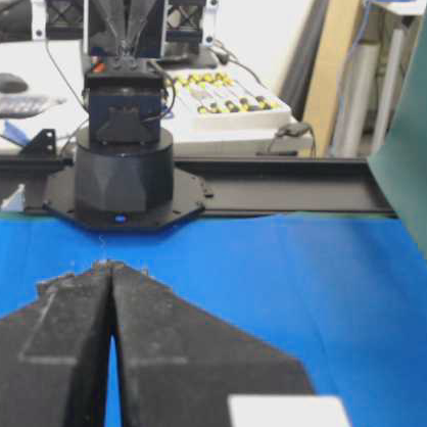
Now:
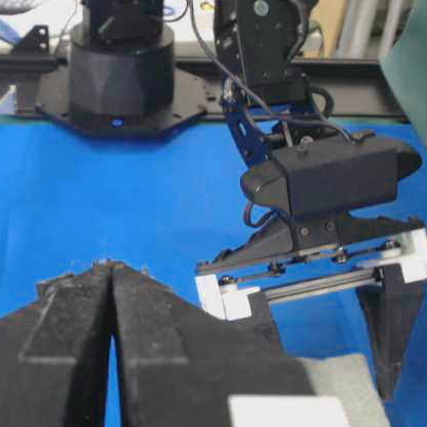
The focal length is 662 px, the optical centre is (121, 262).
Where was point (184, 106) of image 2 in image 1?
[183, 203]
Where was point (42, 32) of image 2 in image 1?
[49, 135]
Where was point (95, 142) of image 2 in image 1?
[99, 237]
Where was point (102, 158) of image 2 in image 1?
[106, 252]
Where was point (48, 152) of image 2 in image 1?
[54, 247]
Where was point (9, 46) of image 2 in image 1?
[18, 148]
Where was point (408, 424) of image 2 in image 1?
out of view
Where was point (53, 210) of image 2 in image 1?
hidden
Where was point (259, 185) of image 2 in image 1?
moved
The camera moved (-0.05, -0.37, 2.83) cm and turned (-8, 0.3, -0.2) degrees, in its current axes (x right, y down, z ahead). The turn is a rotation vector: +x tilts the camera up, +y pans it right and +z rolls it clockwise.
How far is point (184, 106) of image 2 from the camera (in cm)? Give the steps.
Match in image 1: (183, 203)
Lens distortion: small
Without the rotation = (183, 203) rotated by (8, -0.3, 0.2) degrees = (181, 108)
Shift in x = 181 − 184 = -3 px, too small to triangulate
Estimated depth ≈ 79.1 cm
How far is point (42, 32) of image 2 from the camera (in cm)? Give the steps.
Match in image 1: (49, 135)
Lens distortion: small
Without the rotation = (49, 135) rotated by (8, -0.3, 0.2) degrees = (43, 35)
Shift in y = 35 − 32 = 3 px, too small to triangulate
Estimated depth ≈ 94.0 cm
